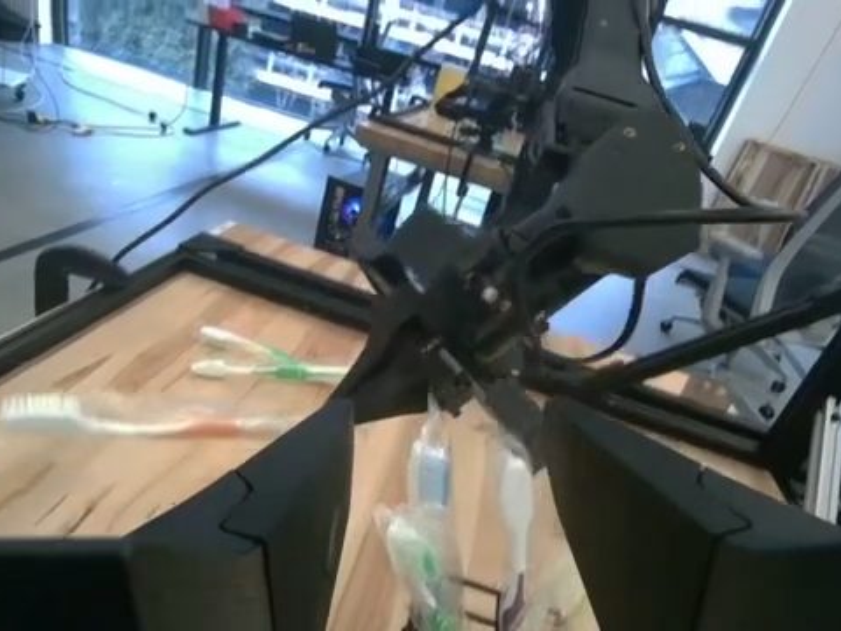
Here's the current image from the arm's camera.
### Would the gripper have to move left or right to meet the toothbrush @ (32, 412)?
left

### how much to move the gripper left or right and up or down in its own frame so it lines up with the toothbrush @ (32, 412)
left 29.9cm / down 16.0cm

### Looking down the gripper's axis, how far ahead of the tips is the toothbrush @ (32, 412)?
~28.8cm

